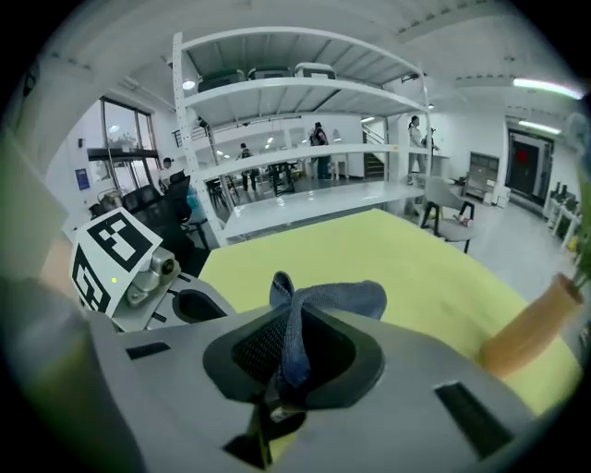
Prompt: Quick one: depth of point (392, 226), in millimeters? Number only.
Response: 369

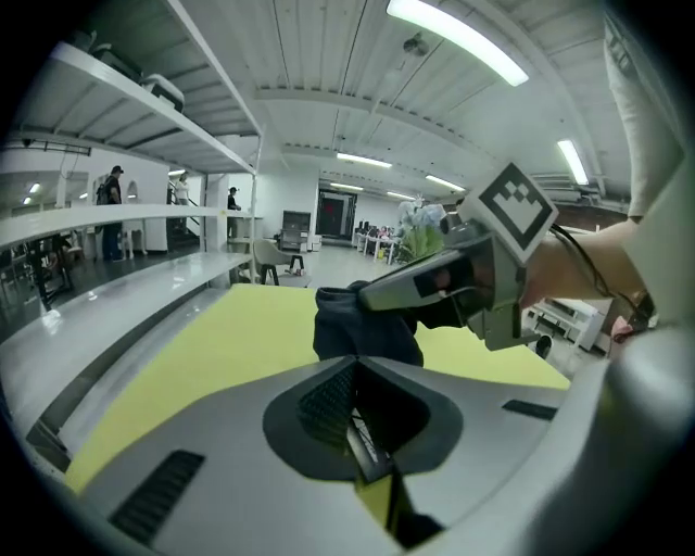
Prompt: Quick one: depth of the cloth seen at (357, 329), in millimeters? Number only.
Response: 151

